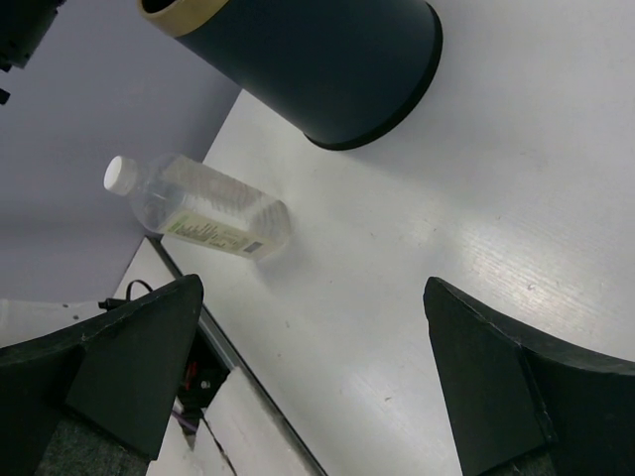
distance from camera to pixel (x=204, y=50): 37 cm
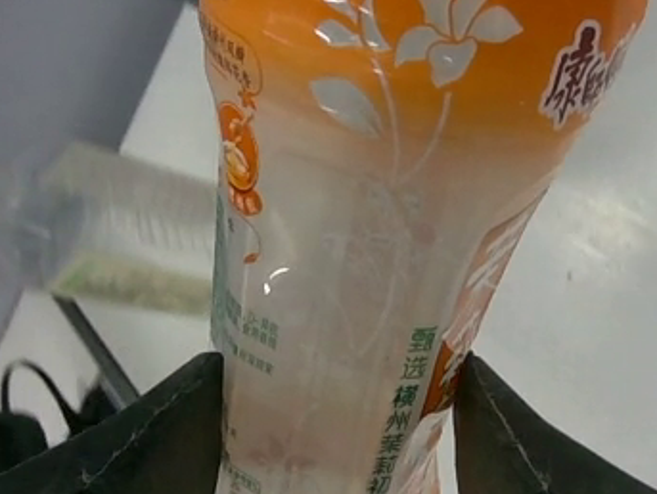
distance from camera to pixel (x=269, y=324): 11 cm
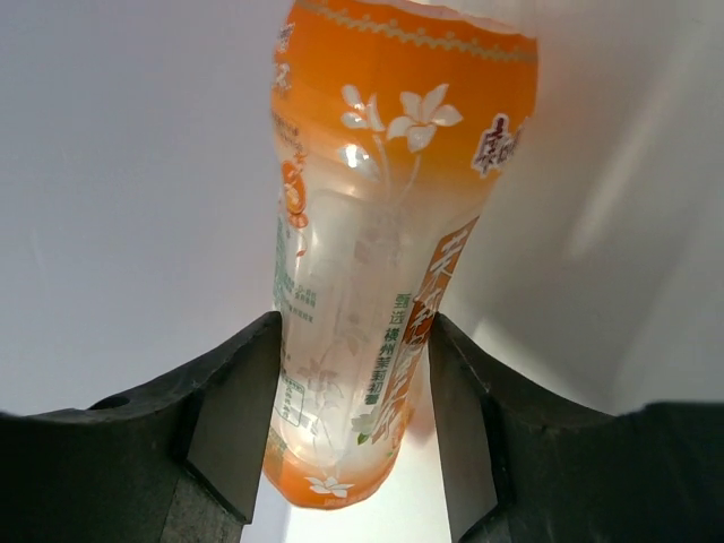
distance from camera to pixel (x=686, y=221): 9 cm
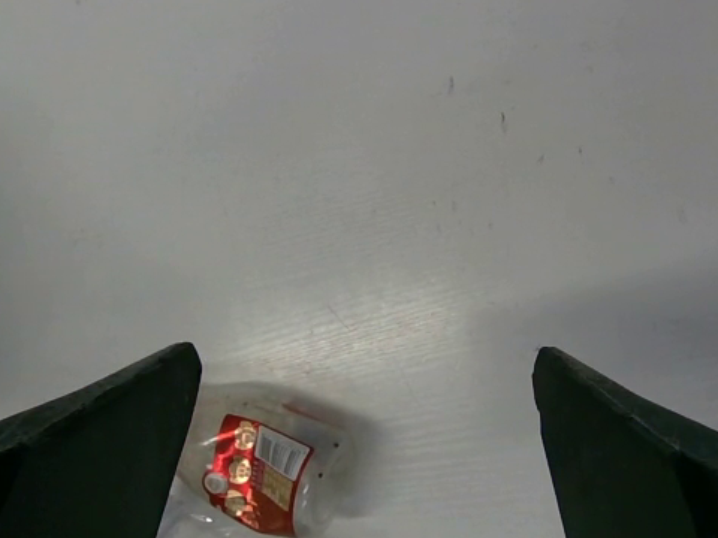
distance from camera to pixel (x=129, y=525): 11 cm
